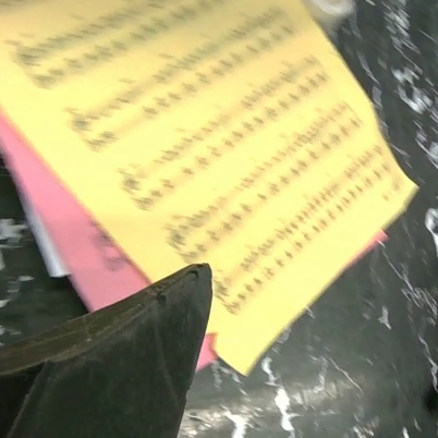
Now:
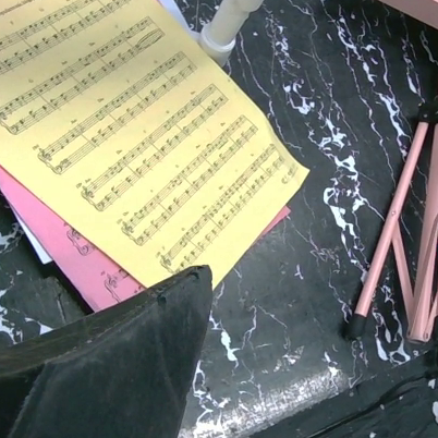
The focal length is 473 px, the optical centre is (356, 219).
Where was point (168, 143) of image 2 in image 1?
[246, 127]
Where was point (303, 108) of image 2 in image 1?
[415, 103]
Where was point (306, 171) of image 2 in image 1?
[414, 187]
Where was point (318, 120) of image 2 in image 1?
[431, 121]
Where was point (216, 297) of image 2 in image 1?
[278, 340]
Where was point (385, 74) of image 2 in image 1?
out of view
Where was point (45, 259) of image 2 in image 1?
[57, 271]
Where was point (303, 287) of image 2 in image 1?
[388, 338]
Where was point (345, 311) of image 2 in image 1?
[436, 376]
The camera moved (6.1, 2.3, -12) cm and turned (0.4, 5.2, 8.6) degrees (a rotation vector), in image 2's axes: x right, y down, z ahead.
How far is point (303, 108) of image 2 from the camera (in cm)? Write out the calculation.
In image 1: (415, 103)
Lens distortion: small
With the camera's turn undone = (415, 103) rotated by (-0.4, -5.2, -8.6) degrees = (354, 103)
Shift in x = 354 − 303 = 51 px
Pixels from centre = 354 − 356 = -2 px
Depth = (focal length × move right − pixels from centre × move ahead) / shift = (473 × 6.1 − (-2) × (-12)) / 51 = (2885.3 − 24) / 51 = 2861.3 / 51 = 56.1 cm
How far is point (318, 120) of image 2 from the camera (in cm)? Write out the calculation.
In image 1: (431, 121)
Lens distortion: small
With the camera's turn undone = (431, 121) rotated by (-0.4, -5.2, -8.6) degrees = (373, 118)
Shift in x = 373 − 318 = 55 px
Pixels from centre = 373 − 356 = 17 px
Depth = (focal length × move right − pixels from centre × move ahead) / shift = (473 × 6.1 − 17 × (-12)) / 55 = (2885.3 − (-204)) / 55 = 3089.3 / 55 = 56.2 cm
